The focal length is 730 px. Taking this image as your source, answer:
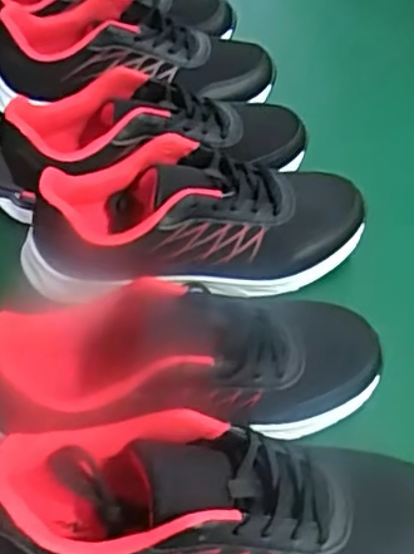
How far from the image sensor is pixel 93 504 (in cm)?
40.2

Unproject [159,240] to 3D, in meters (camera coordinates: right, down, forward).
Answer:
(-0.034, -0.026, 0.519)

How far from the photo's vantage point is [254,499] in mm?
385

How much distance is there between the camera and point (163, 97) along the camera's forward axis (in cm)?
60.6

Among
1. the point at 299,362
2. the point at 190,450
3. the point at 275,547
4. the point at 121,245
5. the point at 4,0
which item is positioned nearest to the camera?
the point at 275,547

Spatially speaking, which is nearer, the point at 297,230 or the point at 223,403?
the point at 223,403

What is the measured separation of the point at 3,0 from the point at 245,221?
0.348 meters

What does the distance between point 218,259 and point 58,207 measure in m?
0.122

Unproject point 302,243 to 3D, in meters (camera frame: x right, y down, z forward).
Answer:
(0.072, -0.025, 0.563)

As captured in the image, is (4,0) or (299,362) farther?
(4,0)

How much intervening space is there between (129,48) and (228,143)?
0.442 feet

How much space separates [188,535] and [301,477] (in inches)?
3.09

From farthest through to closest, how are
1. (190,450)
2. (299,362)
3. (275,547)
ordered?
(299,362)
(190,450)
(275,547)

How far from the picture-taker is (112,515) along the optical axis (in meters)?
0.399

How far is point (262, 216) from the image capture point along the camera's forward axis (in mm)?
549

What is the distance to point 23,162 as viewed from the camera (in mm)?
563

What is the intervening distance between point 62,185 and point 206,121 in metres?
0.134

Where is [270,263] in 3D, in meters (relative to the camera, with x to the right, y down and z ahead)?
(0.047, -0.010, 0.554)

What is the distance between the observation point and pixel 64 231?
0.515 metres

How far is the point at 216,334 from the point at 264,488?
0.094 m

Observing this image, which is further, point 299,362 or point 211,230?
point 211,230

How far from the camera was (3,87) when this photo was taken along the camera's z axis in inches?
26.68

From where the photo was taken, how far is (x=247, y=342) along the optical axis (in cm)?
44.1
